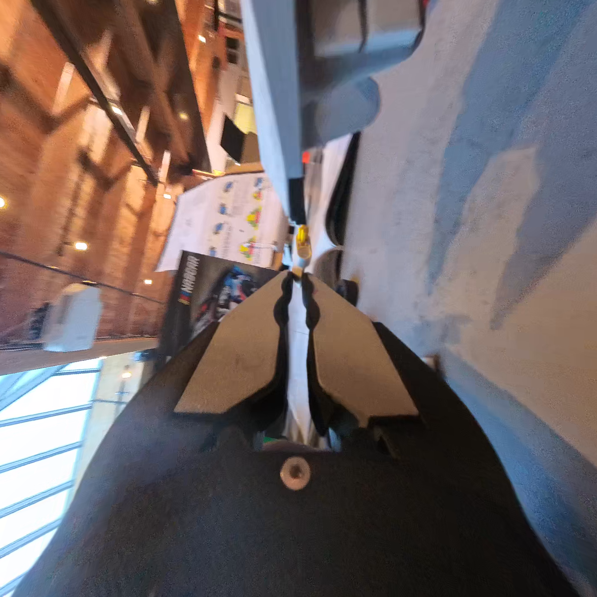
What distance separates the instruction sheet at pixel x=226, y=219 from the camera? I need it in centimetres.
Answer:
Depth: 68.7 cm.
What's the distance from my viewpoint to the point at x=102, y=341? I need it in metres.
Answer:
About 3.841 m.
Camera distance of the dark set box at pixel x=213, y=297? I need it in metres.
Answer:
Roughly 0.504 m from the viewpoint.
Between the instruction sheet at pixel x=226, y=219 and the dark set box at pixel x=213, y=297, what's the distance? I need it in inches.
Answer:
About 11.1 in, straight-line.
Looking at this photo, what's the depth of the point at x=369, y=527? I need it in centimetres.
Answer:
Looks like 4.3 cm.
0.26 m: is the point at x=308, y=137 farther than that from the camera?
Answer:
No.
